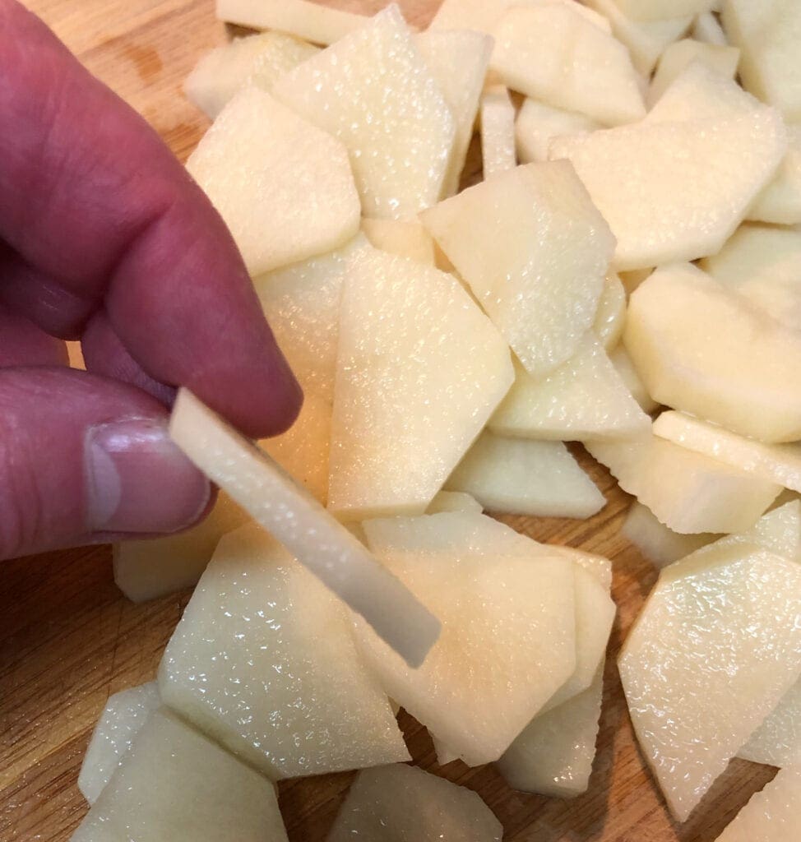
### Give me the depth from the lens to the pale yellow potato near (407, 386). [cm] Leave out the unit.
19.9

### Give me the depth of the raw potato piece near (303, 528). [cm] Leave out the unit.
13.7

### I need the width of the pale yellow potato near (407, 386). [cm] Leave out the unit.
2.7

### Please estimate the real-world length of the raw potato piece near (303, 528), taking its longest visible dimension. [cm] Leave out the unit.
4.0

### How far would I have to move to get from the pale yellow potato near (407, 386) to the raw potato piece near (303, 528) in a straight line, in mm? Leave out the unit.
65

